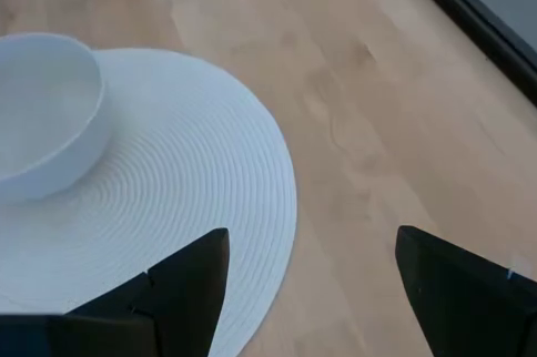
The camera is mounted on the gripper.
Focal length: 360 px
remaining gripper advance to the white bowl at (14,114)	235 millimetres.
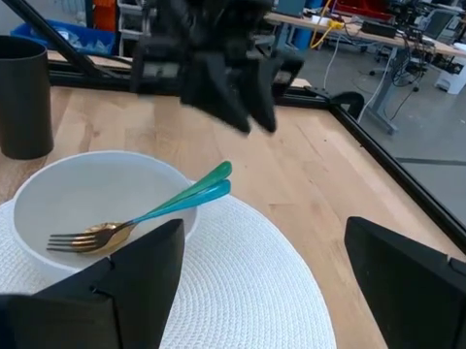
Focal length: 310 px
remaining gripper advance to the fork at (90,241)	156 millimetres.
